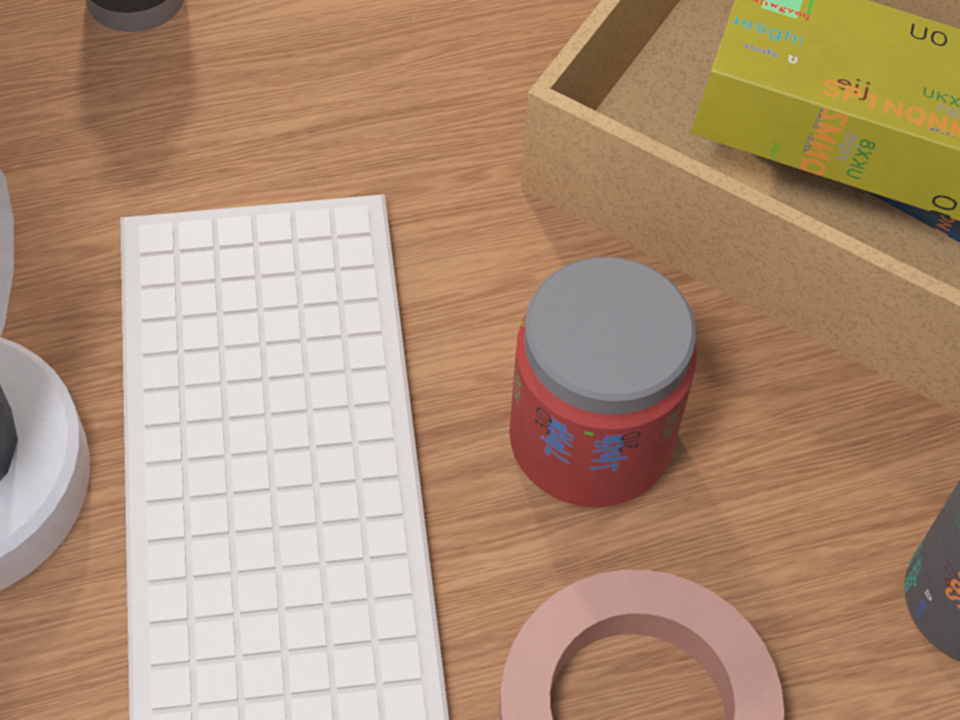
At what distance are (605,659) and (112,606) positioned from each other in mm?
215

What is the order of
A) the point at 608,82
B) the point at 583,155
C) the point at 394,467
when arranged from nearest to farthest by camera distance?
the point at 394,467 < the point at 583,155 < the point at 608,82

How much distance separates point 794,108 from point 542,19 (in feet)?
0.655

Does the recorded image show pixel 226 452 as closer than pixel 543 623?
No

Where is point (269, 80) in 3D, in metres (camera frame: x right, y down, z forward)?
(-0.112, -0.148, 0.857)

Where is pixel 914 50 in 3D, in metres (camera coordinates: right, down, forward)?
(0.205, -0.146, 0.763)

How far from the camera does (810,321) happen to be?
2.534 feet

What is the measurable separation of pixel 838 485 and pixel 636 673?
0.133m

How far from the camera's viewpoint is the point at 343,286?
77.1cm

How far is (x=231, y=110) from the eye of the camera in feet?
2.775

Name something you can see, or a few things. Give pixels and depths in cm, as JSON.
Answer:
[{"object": "jar", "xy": [601, 381], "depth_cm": 65.1}]

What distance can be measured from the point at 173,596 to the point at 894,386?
349 millimetres

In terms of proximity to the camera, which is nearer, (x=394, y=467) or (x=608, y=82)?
(x=394, y=467)

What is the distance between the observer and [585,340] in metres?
0.661

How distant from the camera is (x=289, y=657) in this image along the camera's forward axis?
26.55 inches

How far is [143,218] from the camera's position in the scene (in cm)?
79.2

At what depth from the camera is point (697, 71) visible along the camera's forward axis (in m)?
0.864

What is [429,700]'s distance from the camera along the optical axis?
2.197 ft
